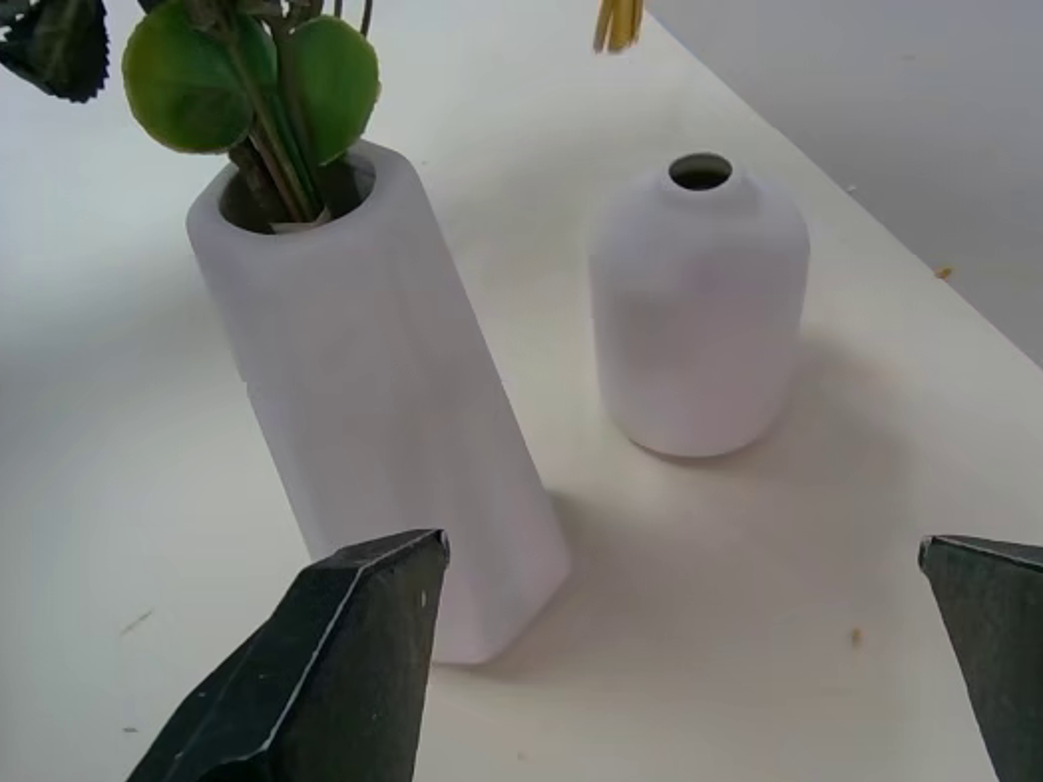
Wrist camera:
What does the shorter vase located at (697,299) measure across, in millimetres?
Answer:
68
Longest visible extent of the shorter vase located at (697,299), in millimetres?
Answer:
101
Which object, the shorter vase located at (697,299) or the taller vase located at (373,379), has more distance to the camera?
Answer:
shorter vase
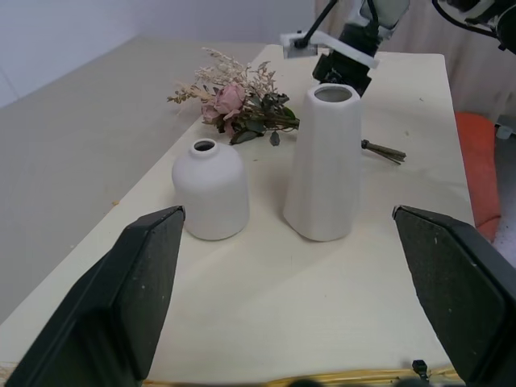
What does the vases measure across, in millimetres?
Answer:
58
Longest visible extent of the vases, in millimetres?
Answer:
144
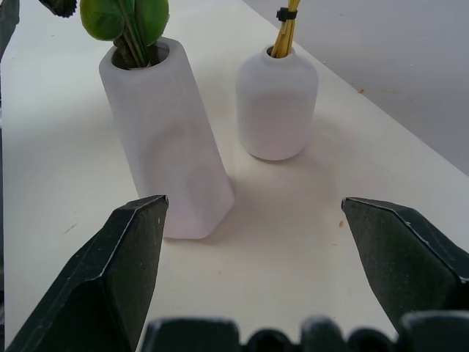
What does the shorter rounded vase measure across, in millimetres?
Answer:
67
